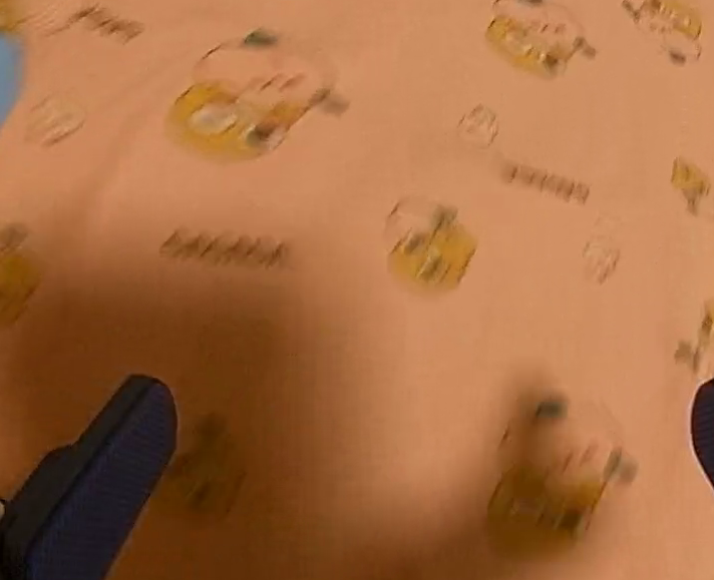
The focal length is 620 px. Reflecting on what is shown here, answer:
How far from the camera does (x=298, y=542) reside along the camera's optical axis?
0.135 meters

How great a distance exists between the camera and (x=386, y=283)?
16.1 cm

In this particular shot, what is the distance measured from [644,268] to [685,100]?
0.091m

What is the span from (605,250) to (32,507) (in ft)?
0.568

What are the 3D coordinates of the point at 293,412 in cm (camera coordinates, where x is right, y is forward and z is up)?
(-1.5, 14.5, -2.9)

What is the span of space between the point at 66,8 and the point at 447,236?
13.2cm

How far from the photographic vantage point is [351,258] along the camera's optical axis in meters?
0.160

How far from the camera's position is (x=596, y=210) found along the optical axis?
7.48 inches

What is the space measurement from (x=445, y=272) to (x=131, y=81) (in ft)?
0.336

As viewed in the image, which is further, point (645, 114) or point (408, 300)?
point (645, 114)

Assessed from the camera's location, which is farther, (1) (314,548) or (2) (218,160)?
(2) (218,160)

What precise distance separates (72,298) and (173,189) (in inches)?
1.52

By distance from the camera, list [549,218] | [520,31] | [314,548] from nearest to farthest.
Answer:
[314,548] → [549,218] → [520,31]

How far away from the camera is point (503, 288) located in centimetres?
17.1

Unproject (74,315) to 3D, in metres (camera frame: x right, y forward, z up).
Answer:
(-0.067, 0.136, -0.008)

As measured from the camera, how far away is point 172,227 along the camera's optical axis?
0.150 m

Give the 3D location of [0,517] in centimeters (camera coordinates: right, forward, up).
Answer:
(-5.1, 7.3, -3.4)

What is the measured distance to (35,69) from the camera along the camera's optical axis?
0.479 feet

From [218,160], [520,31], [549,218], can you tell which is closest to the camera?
[218,160]

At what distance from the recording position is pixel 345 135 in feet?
0.563

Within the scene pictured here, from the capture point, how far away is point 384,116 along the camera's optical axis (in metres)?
0.177

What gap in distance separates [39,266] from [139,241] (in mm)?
27

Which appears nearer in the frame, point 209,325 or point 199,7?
point 209,325
